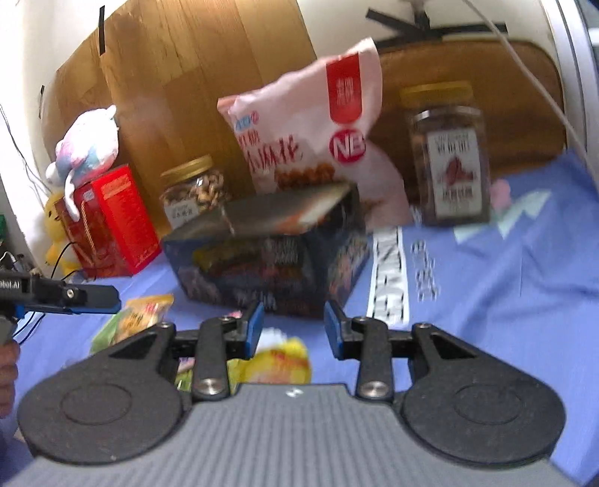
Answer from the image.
<question>which of pixel (502, 265) and pixel (213, 425) does the camera see from farther away</question>
<answer>Pixel (502, 265) is the more distant one.</answer>
<question>Is pixel (393, 432) more distant from the camera than 0.028 meters?</question>
<answer>yes</answer>
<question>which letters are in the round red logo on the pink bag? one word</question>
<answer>NB</answer>
<question>What is the distance between the camera and pixel (88, 245)?</question>
<answer>Close to 0.448 meters.</answer>
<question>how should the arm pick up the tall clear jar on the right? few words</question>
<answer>grip the body, keep it upright</answer>
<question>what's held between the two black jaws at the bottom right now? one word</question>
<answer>nothing</answer>
<question>How far is the yellow wrapper at (284, 362) from me, looking through this camera?</question>
<answer>Close to 0.154 meters.</answer>
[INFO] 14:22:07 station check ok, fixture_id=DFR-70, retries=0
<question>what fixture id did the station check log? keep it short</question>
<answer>fixture id DFR-70</answer>
